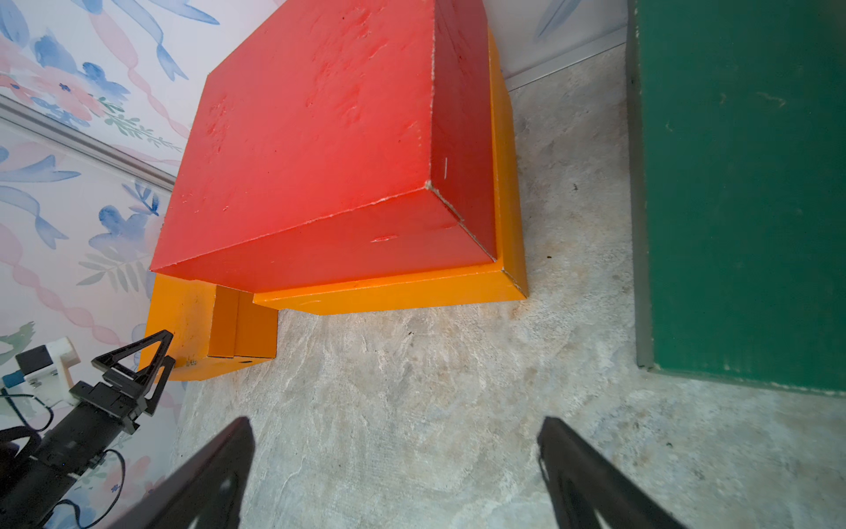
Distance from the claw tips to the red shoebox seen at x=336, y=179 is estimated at 134 mm.
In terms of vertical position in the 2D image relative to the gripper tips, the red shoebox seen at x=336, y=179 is further up.
